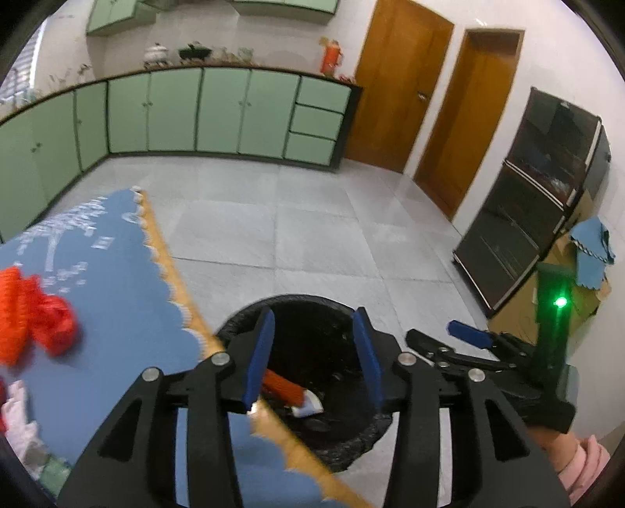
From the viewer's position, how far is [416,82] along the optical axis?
1.83 metres

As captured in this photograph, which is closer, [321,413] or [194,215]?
[321,413]

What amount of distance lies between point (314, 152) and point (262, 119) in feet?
1.62

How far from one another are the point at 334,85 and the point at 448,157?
1446 millimetres

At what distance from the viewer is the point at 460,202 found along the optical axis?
176.4 cm

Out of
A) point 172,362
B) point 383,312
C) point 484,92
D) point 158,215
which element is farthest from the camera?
point 484,92

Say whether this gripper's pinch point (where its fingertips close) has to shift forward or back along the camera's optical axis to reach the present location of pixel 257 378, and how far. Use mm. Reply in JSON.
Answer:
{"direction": "back", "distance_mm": 47}

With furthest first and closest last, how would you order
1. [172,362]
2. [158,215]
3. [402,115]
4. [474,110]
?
[402,115]
[474,110]
[158,215]
[172,362]

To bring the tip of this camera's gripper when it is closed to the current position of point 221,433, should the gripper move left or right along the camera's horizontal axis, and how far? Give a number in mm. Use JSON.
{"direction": "left", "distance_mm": 26}

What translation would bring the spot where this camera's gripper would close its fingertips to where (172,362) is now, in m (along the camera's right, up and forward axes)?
(-0.117, -0.054, 0.027)

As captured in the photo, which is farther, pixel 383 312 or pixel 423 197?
pixel 423 197

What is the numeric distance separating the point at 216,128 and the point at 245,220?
37.72 inches

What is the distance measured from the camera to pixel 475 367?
13.0 cm

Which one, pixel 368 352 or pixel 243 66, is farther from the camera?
pixel 243 66

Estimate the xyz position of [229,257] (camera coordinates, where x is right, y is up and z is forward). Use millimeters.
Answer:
(-357, -10, 962)

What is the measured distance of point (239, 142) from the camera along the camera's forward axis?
1.66 meters

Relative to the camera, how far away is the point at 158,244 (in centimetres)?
26.0

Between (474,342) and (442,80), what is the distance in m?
2.75

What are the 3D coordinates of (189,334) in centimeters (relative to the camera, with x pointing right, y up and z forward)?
(-11.2, -7.1, 18.6)

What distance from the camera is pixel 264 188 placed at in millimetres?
1477

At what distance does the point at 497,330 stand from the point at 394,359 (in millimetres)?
1307

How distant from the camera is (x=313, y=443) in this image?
30.7 cm

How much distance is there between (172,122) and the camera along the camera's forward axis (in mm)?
1424

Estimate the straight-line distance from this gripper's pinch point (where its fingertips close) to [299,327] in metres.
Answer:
0.41

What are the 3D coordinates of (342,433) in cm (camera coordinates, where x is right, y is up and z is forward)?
(5.1, -32.4, 34.7)

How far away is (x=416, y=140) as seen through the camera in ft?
7.52

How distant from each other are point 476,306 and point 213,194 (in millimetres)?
1649
